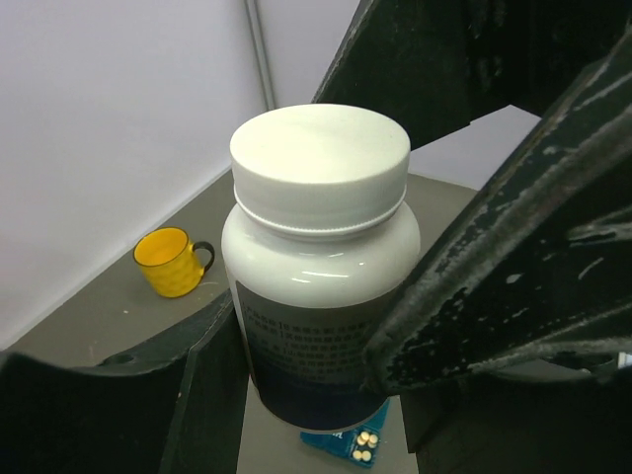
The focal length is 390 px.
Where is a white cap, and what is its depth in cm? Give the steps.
Location: (321, 168)
Opposite edges: (233, 169), (407, 169)
Size in the image = 407 - 233 = 174 px
Physical size: about 3.5 cm
Distance = focal length * physical size / size in the image = 390 * 3.5 / 174 = 7.8 cm
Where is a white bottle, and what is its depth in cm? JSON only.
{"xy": [321, 236], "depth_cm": 7.5}
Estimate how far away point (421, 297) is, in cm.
5.7
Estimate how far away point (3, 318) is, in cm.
62.4
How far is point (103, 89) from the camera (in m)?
0.65
